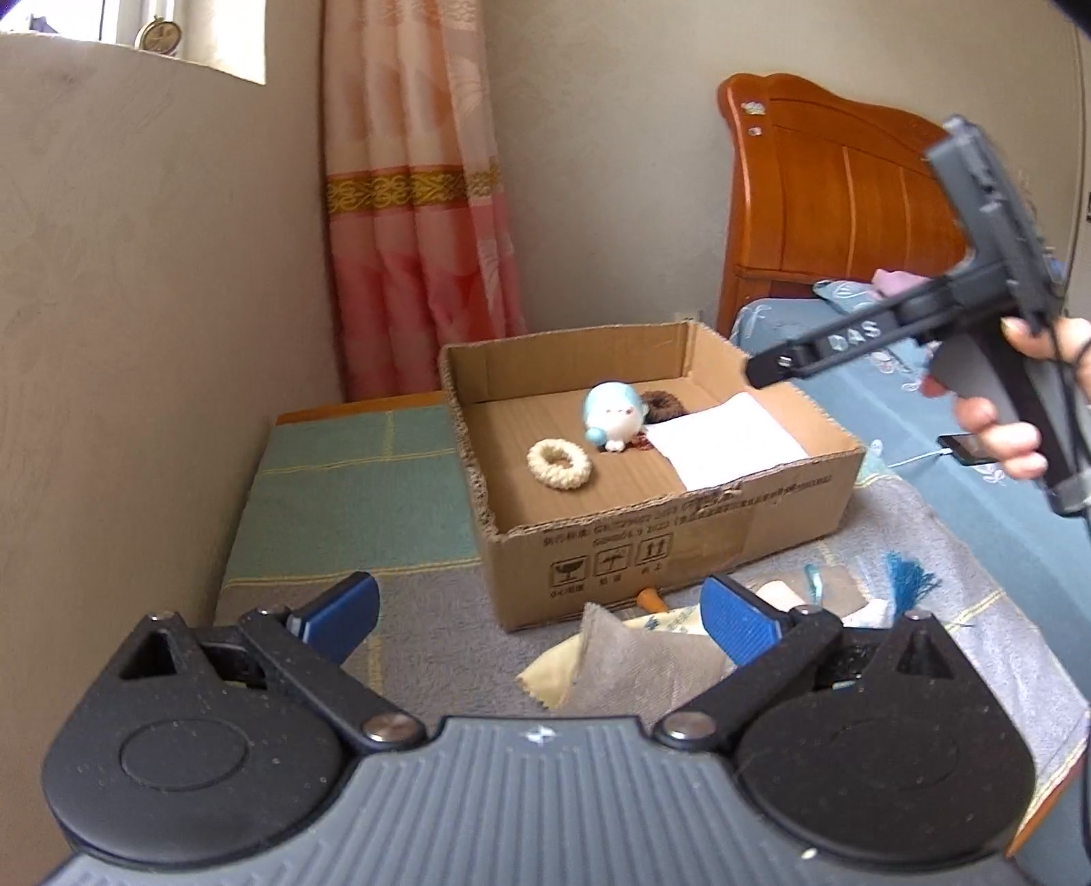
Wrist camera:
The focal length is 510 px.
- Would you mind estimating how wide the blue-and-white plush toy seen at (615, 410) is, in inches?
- ~1.8 in
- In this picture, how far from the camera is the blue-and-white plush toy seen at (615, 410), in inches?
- ~14.5 in
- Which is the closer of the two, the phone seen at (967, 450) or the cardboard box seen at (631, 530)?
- the cardboard box
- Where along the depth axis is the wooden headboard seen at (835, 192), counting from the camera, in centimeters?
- ~104.3 cm
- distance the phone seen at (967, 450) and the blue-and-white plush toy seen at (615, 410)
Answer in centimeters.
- ~67.2 cm
